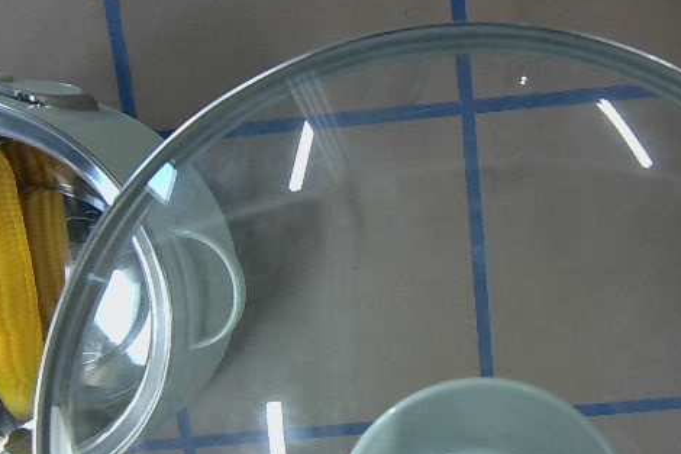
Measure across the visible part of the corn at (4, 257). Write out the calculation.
True size: about 15.9 cm
Endpoints: (4, 157), (4, 402)
Size in pixels = 402 - 157 = 245 px
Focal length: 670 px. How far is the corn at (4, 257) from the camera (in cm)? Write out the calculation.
Depth = focal length * true size / size in pixels = 670 * 15.9 / 245 = 43.5 cm
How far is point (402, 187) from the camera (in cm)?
47.8
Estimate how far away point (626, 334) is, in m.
0.510
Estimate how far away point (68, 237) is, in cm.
45.5
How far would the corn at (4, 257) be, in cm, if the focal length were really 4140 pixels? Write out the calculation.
Depth = focal length * true size / size in pixels = 4140 * 15.9 / 245 = 268.7 cm
